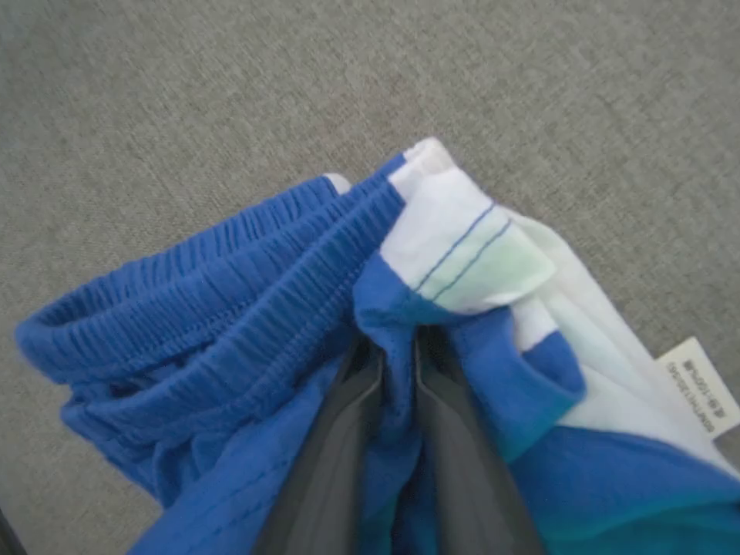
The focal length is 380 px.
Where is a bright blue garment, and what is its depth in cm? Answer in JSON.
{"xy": [221, 372], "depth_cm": 8.4}
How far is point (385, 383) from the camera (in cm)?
8.2
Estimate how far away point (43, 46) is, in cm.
13.0
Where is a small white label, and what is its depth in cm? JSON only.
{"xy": [684, 363], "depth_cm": 10.5}
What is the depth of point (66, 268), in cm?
12.6
